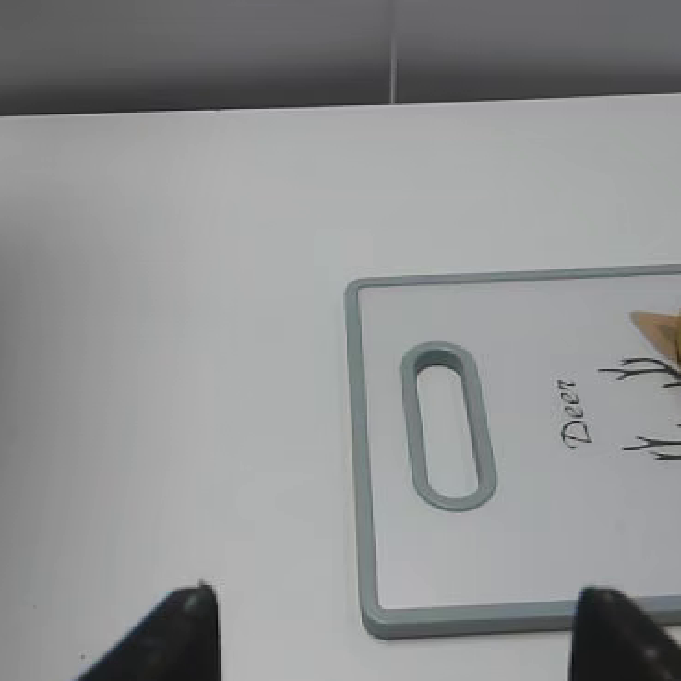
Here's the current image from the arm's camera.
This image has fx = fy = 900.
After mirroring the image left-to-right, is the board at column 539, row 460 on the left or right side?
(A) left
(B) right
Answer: A
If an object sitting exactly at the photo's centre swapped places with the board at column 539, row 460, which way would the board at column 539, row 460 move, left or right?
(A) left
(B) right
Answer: A
